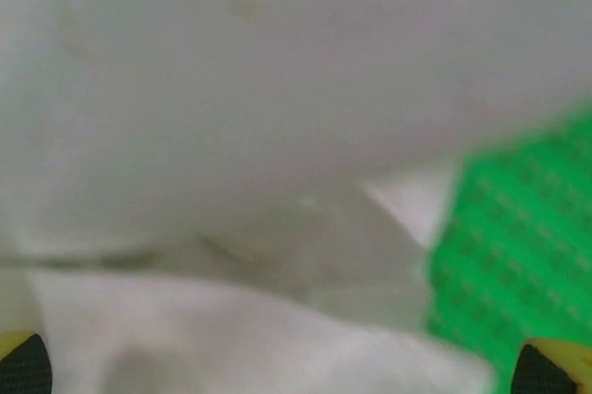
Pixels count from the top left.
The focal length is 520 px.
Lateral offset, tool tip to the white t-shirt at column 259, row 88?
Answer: Left by 0.4 cm.
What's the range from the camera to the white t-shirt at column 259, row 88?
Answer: 8.7 cm.
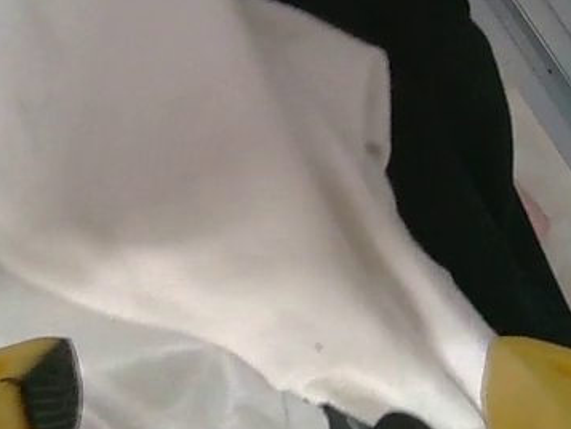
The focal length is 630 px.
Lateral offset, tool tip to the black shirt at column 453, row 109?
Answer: Right by 4.3 cm.
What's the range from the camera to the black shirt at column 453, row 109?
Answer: 15.3 cm.
